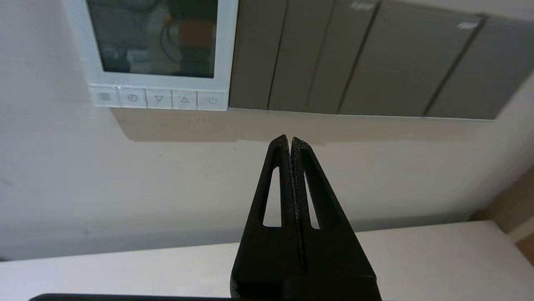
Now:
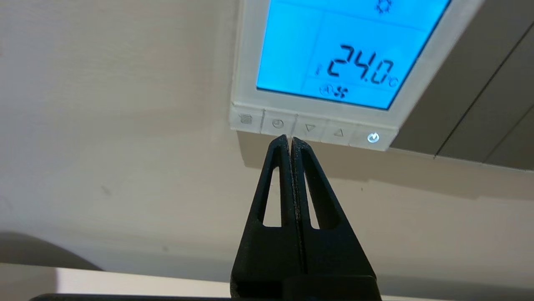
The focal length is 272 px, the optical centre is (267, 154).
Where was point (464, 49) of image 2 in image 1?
[249, 27]
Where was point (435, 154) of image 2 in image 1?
[266, 108]
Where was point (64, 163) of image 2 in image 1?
out of view
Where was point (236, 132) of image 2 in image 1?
[107, 109]
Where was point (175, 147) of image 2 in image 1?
[61, 130]
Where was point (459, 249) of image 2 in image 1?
[338, 191]
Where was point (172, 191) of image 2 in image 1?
[72, 173]
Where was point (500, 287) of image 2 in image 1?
[383, 219]
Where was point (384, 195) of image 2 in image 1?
[257, 151]
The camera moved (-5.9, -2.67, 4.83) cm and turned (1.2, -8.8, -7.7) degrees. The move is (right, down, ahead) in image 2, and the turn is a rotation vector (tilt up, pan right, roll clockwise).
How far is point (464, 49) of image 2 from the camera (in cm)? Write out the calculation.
In image 1: (249, 27)
Lens distortion: small
With the camera's turn undone = (249, 27) rotated by (-1.2, 8.8, 7.7) degrees = (308, 35)
Disparity in x = 308 - 464 = -156 px
Pixels from centre = 308 - 267 = 41 px
Depth = (focal length * move right - pixels from centre * move ahead) / disparity = (272 * (-5.9) - 41 * 4.83) / (-156) = (-1604.8 - 198.03) / (-156) = -1802.83 / (-156) = 11.6 cm
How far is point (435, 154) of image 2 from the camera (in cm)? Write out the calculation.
In image 1: (266, 108)
Lens distortion: small
With the camera's turn undone = (266, 108) rotated by (-1.2, 8.8, 7.7) degrees = (314, 116)
Disparity in x = 314 - 435 = -121 px
Pixels from centre = 314 - 267 = 47 px
Depth = (focal length * move right - pixels from centre * move ahead) / disparity = (272 * (-5.9) - 47 * 4.83) / (-121) = (-1604.8 - 227.01) / (-121) = -1831.81 / (-121) = 15.1 cm
